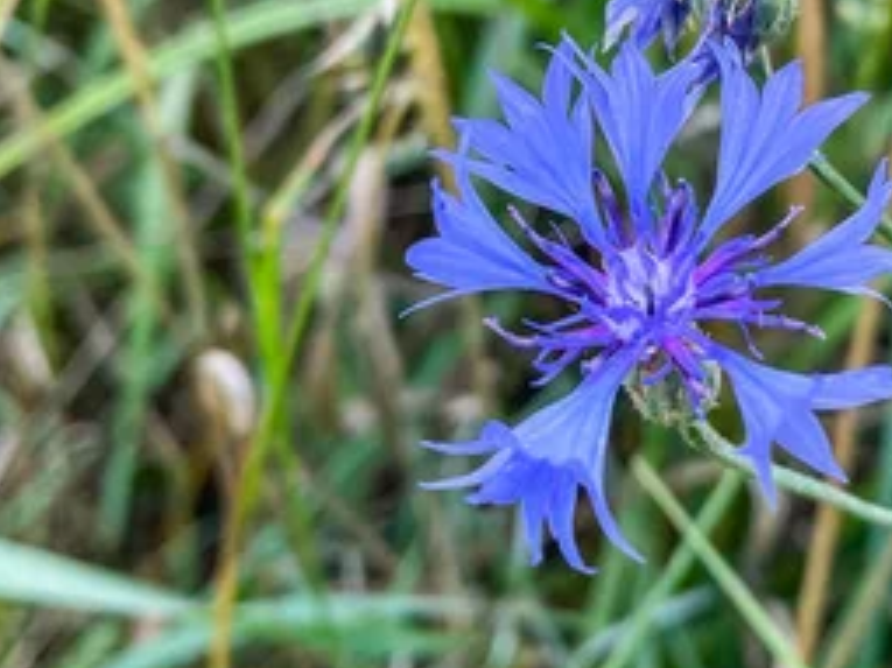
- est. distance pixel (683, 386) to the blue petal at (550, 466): 0.015 m
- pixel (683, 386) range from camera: 0.282 m
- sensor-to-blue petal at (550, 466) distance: 0.273 m
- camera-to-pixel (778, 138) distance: 0.282 m
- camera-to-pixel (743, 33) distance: 0.281 m
